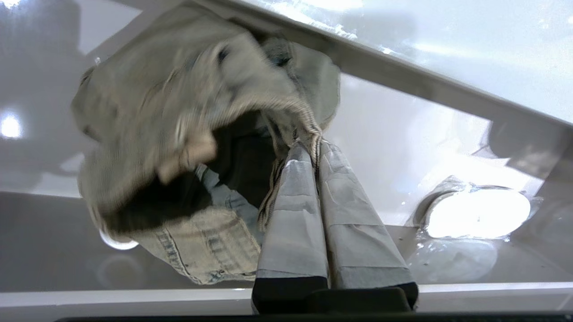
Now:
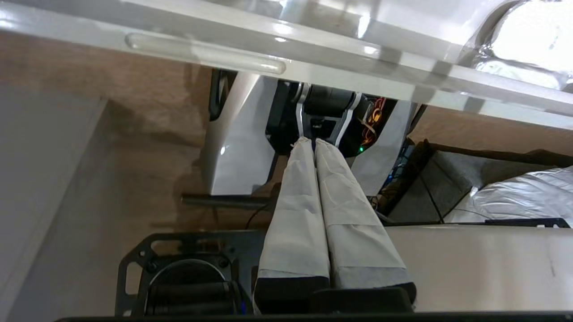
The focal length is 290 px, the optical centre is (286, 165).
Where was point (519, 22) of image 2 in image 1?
[444, 210]
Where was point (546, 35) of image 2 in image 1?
[471, 216]
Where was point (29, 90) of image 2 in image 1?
out of view
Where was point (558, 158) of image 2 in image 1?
hidden
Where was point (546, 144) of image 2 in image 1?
hidden
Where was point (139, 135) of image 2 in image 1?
hidden
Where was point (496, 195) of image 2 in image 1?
out of view
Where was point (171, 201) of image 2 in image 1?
out of view
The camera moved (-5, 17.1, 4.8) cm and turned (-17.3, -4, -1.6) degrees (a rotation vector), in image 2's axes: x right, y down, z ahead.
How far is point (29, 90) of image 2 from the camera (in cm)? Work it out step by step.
Same point in image 1: out of view, so can't triangulate
Estimated depth ≈ 76.5 cm
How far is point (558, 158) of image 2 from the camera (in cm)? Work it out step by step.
Same point in image 1: hidden, so can't triangulate
Estimated depth ≈ 155.5 cm
